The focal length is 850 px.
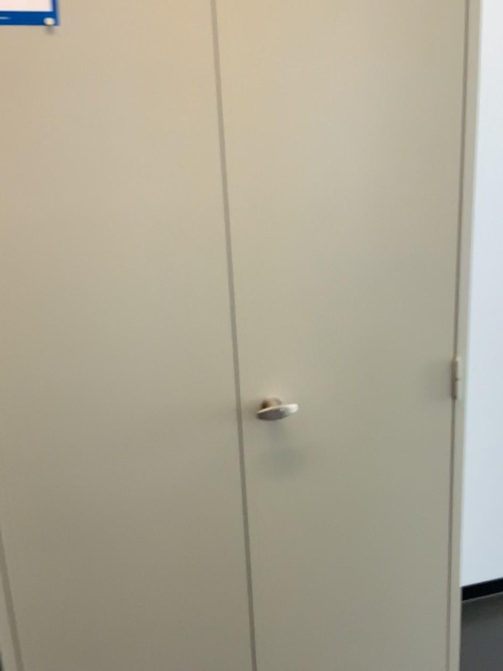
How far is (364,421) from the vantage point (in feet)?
5.70

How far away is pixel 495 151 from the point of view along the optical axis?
7.21ft

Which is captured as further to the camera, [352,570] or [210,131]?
[352,570]

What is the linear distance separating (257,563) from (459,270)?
0.73m

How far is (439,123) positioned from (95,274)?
2.30 feet

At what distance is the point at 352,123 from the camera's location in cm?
156

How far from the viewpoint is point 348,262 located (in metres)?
1.64

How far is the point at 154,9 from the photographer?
55.8 inches

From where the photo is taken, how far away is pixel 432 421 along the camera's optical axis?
1.78m

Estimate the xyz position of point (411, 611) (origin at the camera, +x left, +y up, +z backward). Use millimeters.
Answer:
(-364, -624, -1889)

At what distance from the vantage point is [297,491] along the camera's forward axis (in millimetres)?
1741

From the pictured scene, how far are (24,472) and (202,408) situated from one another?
1.14 feet

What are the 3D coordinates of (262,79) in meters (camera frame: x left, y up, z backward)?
(-0.02, 0.44, -1.50)

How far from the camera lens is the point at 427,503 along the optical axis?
1.83 meters

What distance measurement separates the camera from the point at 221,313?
1594 mm

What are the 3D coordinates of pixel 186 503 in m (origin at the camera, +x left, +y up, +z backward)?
(0.13, -0.33, -1.68)

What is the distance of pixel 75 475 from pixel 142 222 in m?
0.49

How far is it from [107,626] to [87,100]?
3.31ft

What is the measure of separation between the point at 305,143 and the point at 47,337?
576 mm
